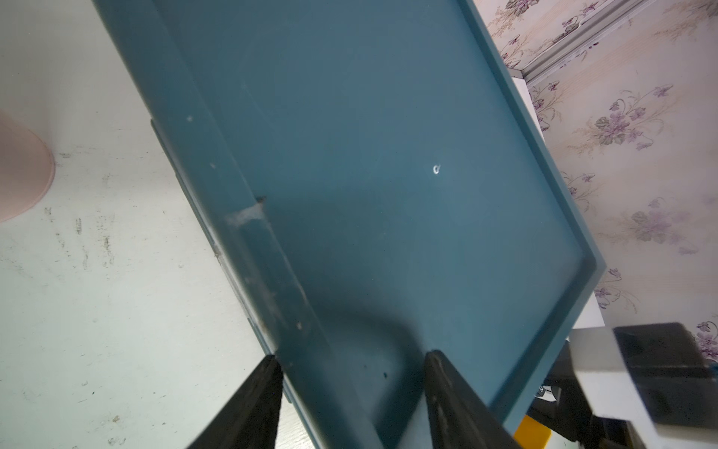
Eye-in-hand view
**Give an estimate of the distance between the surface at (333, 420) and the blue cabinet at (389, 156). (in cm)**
The distance is about 9.1 centimeters.

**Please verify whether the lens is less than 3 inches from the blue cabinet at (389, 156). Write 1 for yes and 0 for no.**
0

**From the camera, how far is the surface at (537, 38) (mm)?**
Estimated at 553 millimeters.

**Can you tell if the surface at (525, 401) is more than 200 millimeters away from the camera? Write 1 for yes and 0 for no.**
0

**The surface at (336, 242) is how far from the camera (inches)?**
Roughly 3.6 inches.

